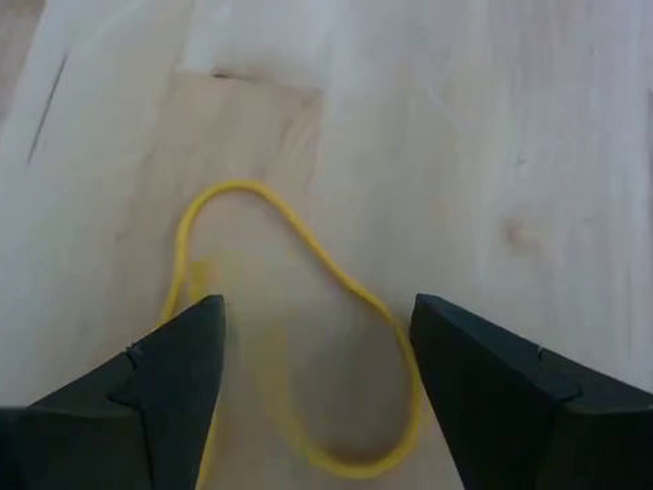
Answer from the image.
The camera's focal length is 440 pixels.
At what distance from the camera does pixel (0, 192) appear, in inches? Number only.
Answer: 4.0
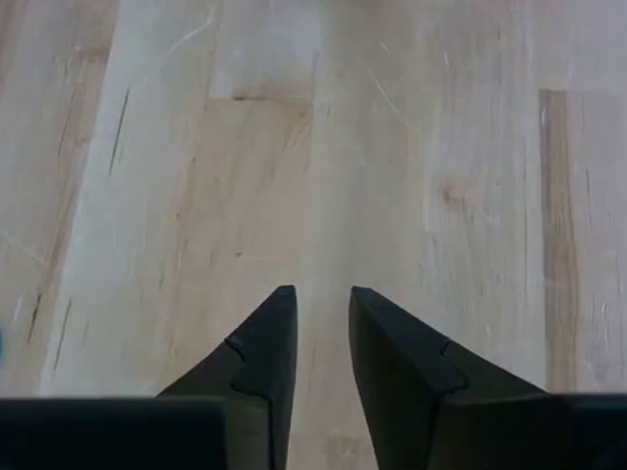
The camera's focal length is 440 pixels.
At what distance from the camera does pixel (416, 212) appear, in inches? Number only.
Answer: 6.5
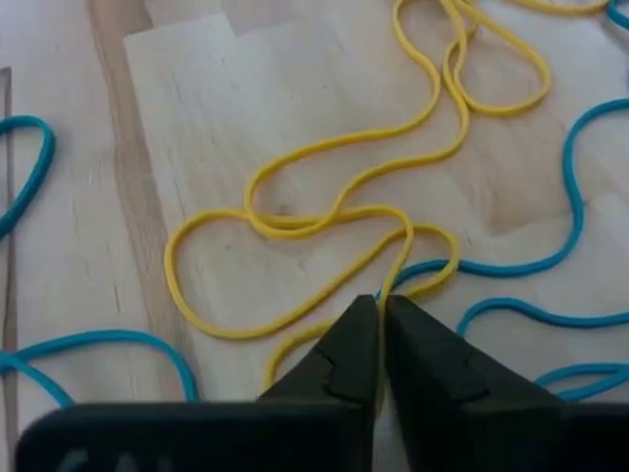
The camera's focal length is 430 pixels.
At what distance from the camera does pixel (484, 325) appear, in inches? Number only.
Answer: 4.2
